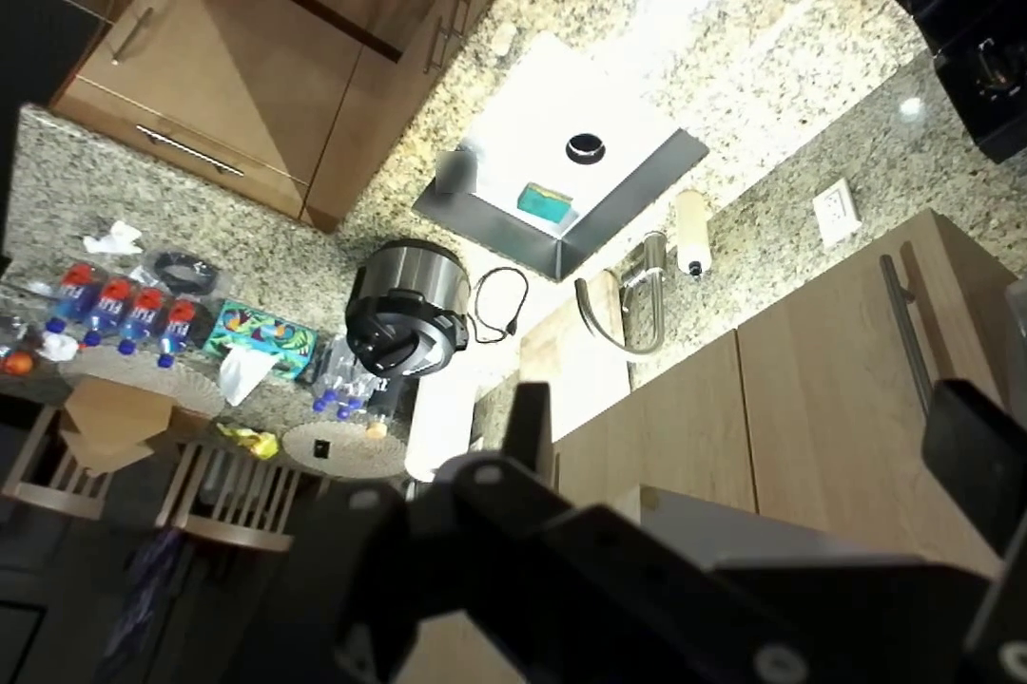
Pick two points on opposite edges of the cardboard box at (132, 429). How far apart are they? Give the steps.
Real span: about 22.4 cm
Edge pixels: (123, 466), (143, 390)
Apparent span = sqrt((143 - 123)^2 + (466 - 390)^2) = 79 px
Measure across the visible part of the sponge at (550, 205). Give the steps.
Real span: about 11.4 cm
Edge pixels: (520, 194), (567, 212)
Apparent span = sqrt((567 - 520)^2 + (212 - 194)^2) = 50 px
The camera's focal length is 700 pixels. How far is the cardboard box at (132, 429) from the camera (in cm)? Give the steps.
Distance from the camera = focal length * real span / apparent span = 700 * 22.4 / 79 = 198.5 cm
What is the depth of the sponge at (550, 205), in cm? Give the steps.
Distance from the camera = focal length * real span / apparent span = 700 * 11.4 / 50 = 159.6 cm
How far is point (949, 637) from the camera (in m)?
0.083
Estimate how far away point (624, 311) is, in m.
1.542
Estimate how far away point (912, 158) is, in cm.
108.6
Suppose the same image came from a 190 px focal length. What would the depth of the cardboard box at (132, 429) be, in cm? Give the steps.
Distance from the camera = focal length * real span / apparent span = 190 * 22.4 / 79 = 53.9 cm
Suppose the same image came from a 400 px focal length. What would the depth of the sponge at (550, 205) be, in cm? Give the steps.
Distance from the camera = focal length * real span / apparent span = 400 * 11.4 / 50 = 91.2 cm
